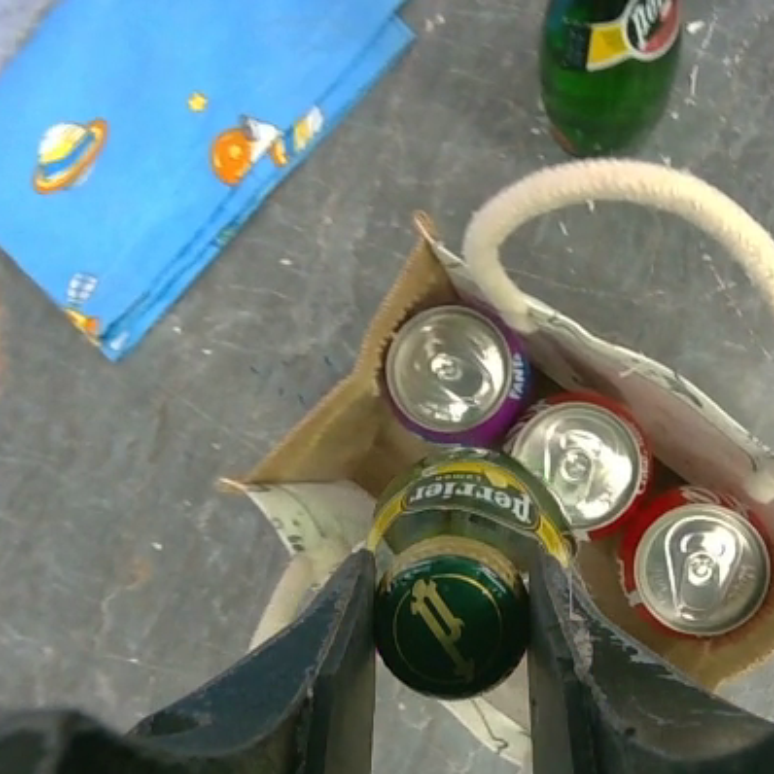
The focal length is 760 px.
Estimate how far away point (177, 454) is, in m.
0.463
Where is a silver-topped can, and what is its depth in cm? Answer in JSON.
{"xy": [580, 442], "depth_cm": 31.5}
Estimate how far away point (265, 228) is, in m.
0.456
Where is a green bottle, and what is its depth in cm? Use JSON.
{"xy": [611, 49], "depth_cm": 31.7}
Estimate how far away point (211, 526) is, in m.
0.460
